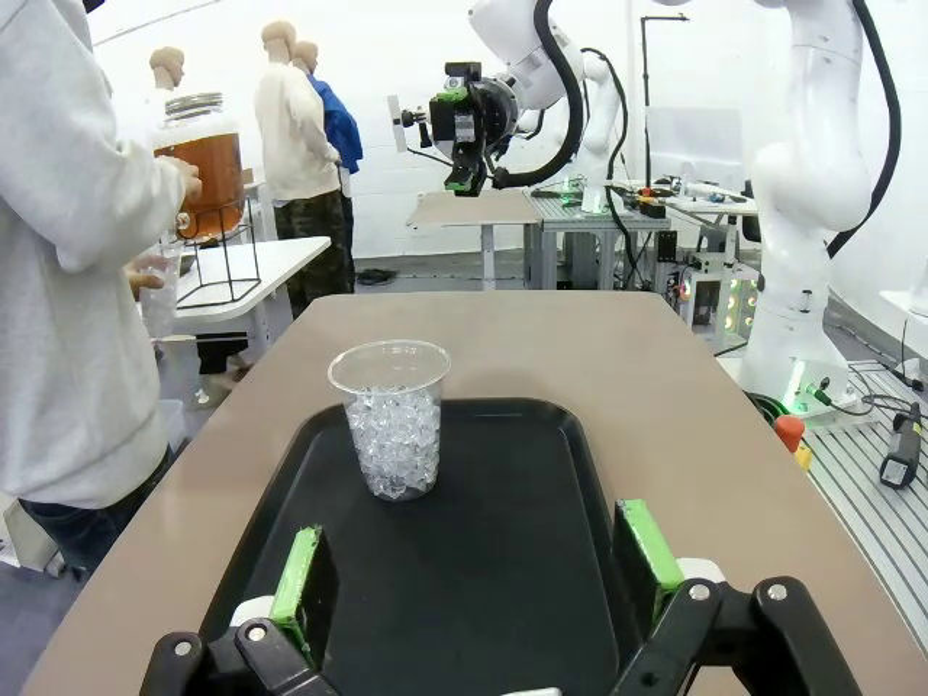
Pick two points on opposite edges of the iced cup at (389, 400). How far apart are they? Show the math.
Physical span ≈ 12.8 cm
Edges: (389, 340), (389, 499)
Apparent span = 499 - 340 = 159 px
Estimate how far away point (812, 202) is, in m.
0.55
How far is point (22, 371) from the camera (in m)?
0.35
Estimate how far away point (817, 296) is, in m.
0.64
